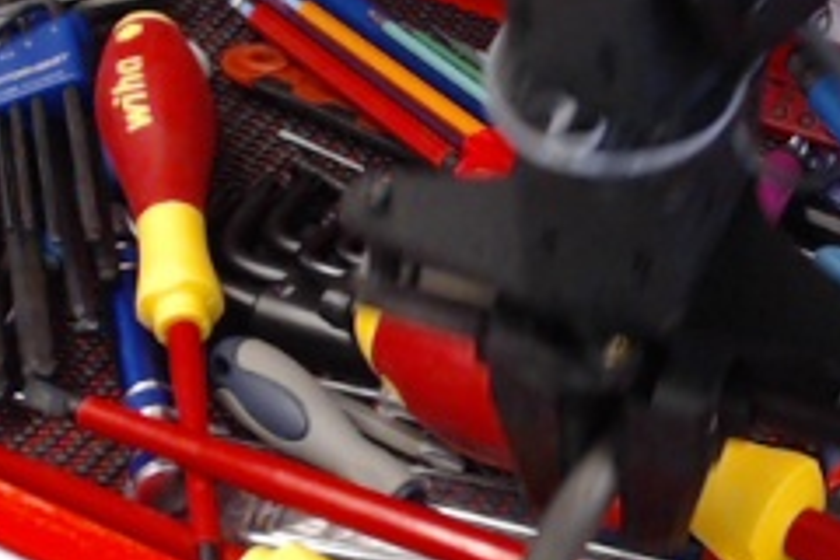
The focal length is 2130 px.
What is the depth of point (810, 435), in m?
0.372
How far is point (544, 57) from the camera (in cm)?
31.9
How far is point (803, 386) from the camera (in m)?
0.370
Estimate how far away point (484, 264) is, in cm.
36.4
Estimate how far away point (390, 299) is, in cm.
38.7
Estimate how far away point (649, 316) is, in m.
0.353
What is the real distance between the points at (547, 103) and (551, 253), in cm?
3.3
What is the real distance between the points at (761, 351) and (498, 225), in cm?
5.3
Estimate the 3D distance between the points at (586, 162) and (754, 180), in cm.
6.1
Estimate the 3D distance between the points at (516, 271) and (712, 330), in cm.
3.6
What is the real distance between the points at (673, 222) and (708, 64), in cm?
2.7
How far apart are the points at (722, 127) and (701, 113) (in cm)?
0.4
